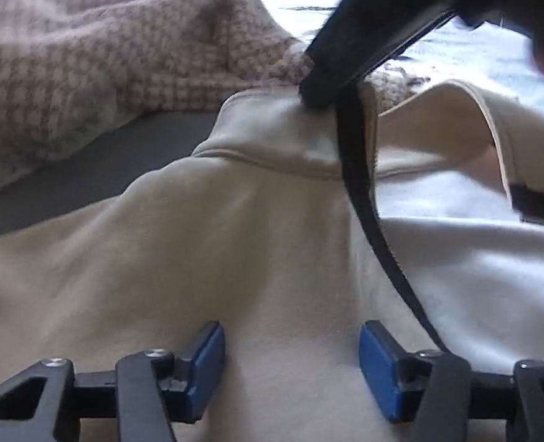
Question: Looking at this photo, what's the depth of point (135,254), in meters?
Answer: Depth: 0.176 meters.

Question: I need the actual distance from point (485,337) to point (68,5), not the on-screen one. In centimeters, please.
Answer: It comes to 36.6 centimeters.

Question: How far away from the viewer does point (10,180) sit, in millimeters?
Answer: The camera is 270 millimeters from point (10,180).

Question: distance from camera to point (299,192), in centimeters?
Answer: Maybe 21.1 centimeters.

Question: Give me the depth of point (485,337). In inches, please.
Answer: Depth: 5.8 inches.

